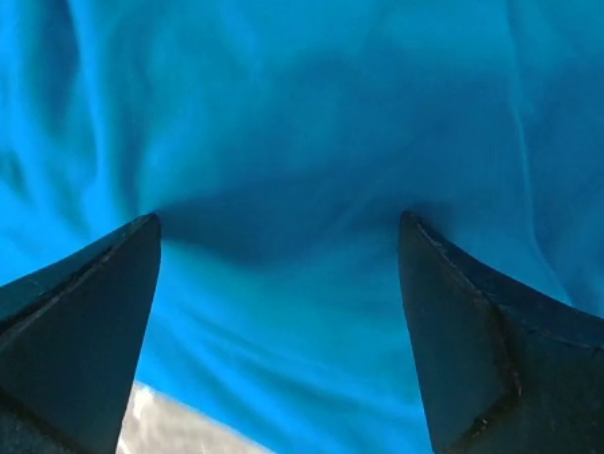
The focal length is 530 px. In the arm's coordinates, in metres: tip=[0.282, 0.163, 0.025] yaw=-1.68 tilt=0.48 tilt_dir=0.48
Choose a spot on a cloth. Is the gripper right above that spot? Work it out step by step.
Cloth: pixel (274, 46)
Where the gripper would land: (288, 209)
Offset right in the picture ≈ -0.004 m
Offset up in the picture ≈ 0.049 m
Picture right, in the arm's axes = (cos(yaw), sin(yaw)) = (cos(-1.68), sin(-1.68)) = (-0.109, -0.994)
Picture up, in the arm's axes = (-sin(yaw), cos(yaw)) = (0.994, -0.109)
Move = offset right * picture right + offset up * picture up = -0.004 * (-0.109, -0.994) + 0.049 * (0.994, -0.109) = (0.049, -0.001) m
Goal = tip + move = (0.282, 0.163) + (0.049, -0.001) = (0.331, 0.162) m
Distance to move = sqrt(0.049^2 + (-0.001)^2) = 0.049 m
Lined up (within 0.02 m)? 0.049 >= 0.02, so no
